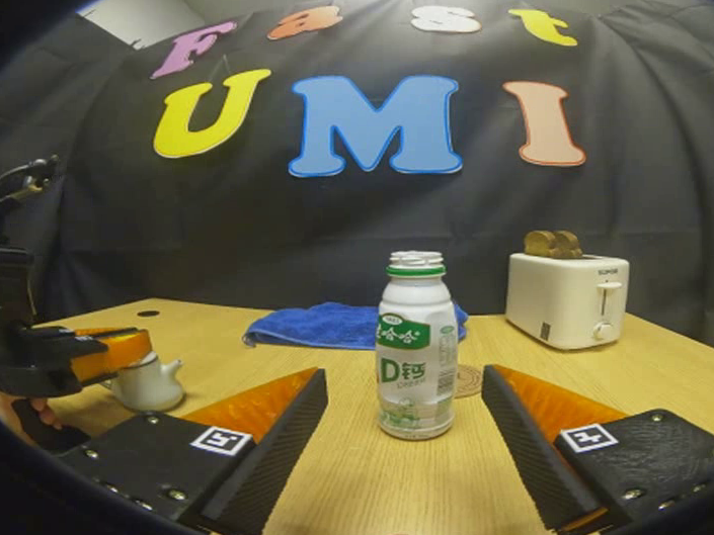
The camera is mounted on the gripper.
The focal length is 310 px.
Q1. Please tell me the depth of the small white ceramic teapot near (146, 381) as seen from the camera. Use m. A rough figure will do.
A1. It's roughly 0.21 meters from the lens.

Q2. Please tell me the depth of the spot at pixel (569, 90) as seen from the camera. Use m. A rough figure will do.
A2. It's roughly 0.48 meters from the lens.

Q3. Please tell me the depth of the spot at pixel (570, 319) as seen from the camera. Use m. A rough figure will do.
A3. It's roughly 0.35 meters from the lens.

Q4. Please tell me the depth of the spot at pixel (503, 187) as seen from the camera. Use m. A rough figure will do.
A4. It's roughly 0.55 meters from the lens.

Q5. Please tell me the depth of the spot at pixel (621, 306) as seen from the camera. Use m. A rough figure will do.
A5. It's roughly 0.33 meters from the lens.

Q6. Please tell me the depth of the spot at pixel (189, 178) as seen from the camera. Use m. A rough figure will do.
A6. It's roughly 0.63 meters from the lens.

